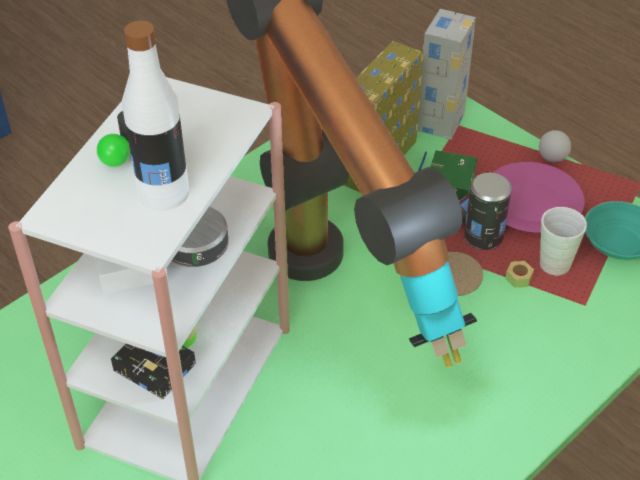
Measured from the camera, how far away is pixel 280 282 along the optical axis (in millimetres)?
1633

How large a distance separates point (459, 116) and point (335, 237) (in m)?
0.394

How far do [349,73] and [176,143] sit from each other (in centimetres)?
34.2

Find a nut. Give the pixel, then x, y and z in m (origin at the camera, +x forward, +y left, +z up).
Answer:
[521,269], at (1.796, -0.328, -0.048)

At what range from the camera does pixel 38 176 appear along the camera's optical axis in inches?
130.19

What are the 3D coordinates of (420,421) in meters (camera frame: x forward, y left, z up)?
(1.606, -0.146, -0.264)

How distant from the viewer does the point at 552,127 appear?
344.7cm

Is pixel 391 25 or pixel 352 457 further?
pixel 391 25

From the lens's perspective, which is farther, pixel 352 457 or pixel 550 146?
pixel 550 146

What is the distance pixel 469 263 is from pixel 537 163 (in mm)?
269

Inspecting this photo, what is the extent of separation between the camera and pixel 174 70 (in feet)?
11.998

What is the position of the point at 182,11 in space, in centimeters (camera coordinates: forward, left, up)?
(388.9, 48.4, 80.5)

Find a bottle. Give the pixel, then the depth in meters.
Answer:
[153,124], 1.178 meters

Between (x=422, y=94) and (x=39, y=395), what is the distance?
849mm

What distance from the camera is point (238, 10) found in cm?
153.6

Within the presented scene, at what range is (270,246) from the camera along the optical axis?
5.909 ft

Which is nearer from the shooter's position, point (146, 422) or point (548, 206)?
point (146, 422)

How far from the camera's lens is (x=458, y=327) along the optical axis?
147.0 cm

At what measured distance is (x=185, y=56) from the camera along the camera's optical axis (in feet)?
12.169
